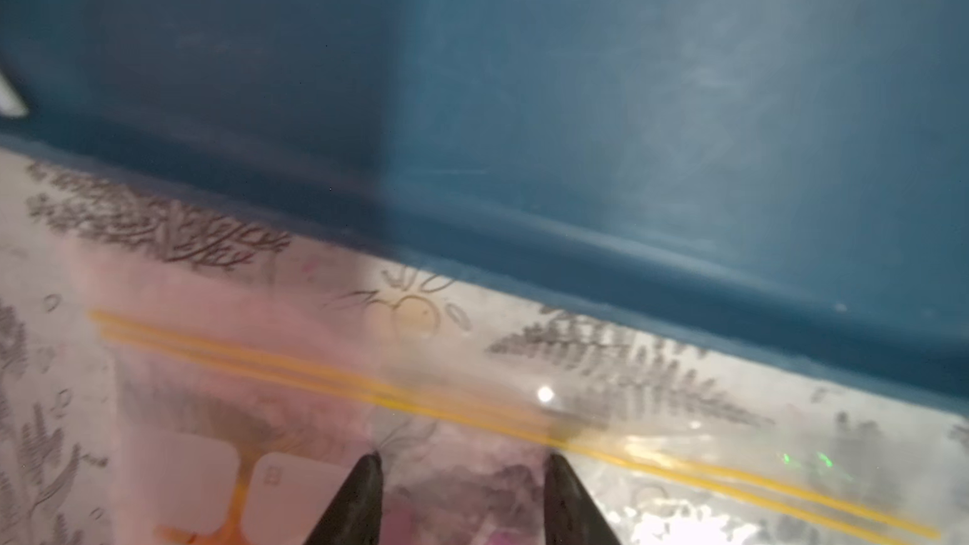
Question: For the fingers to point straight at the dark blue tray @ (682, 89), how much horizontal and vertical travel is needed, in centimetres?
Answer: right: 3.5cm; up: 7.6cm

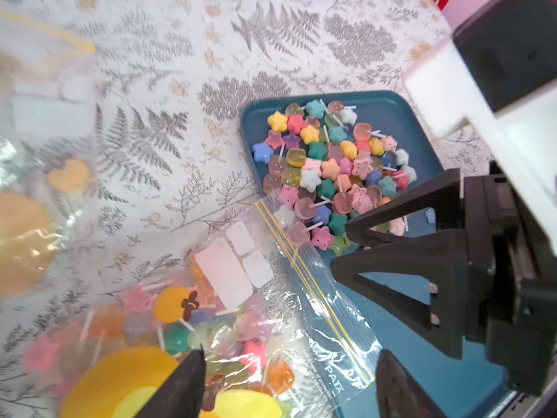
Question: For the fingers to point straight at the ziploc bag @ (7, 79), how much horizontal and vertical travel is needed, in centimetres?
Answer: left: 25.6cm; up: 7.7cm

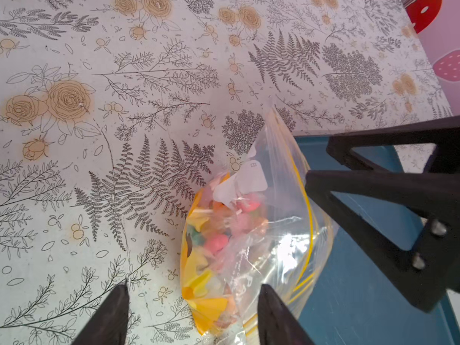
Question: For the fingers to point straight at the dark blue tray @ (365, 328), how much horizontal and vertical travel is needed, in centimetres?
Answer: right: 19.8cm; down: 22.0cm

